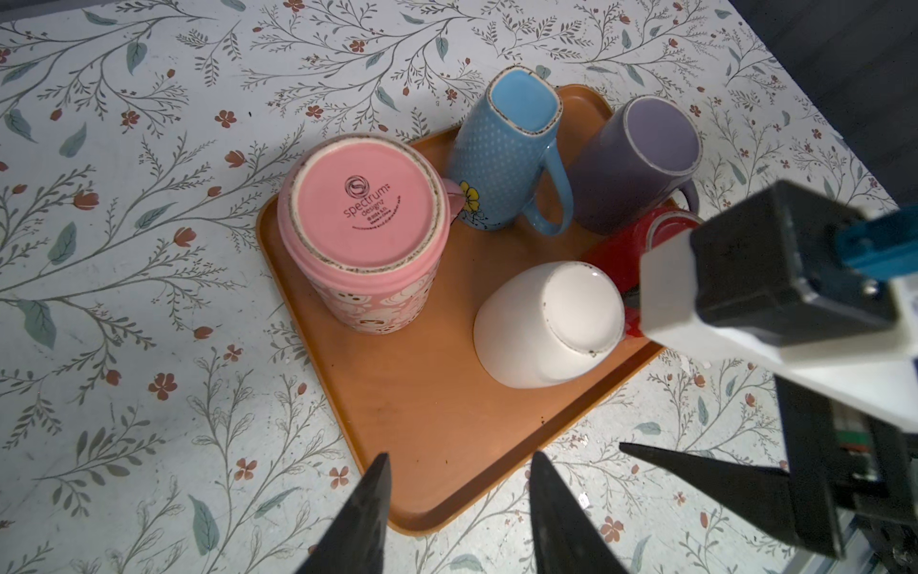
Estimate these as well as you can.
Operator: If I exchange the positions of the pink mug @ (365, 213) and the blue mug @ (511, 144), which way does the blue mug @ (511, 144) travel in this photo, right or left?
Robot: left
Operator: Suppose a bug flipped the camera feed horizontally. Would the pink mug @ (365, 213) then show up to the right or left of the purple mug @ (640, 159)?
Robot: right
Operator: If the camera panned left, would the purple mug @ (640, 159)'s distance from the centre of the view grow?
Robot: yes
